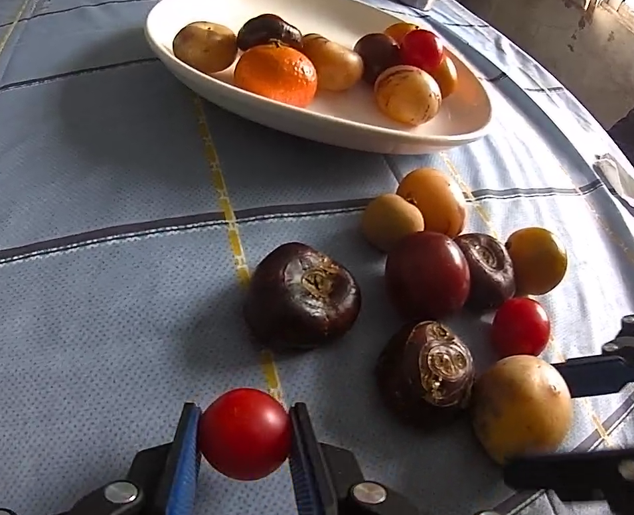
Q1. Tell me the distance from the viewpoint to point (26, 398). (Unit: inches)
A1. 4.5

Q2. Who is nearer to the camera, point (512, 504) or point (497, 46)?
A2. point (512, 504)

Q3. Determine whether point (48, 232) is positioned farther from the camera than point (413, 18). Write 1 for yes and 0 for no.
A3. 0

